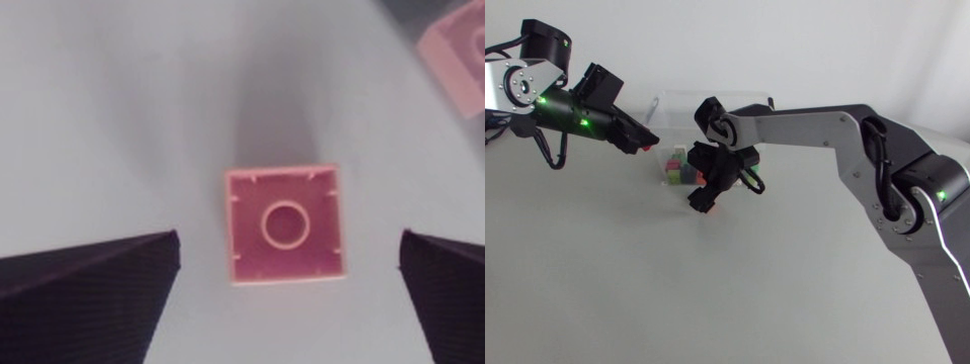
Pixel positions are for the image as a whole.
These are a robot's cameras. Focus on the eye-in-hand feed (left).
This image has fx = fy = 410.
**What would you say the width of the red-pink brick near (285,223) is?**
0.030 m

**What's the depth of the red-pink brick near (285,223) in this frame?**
0.111 m

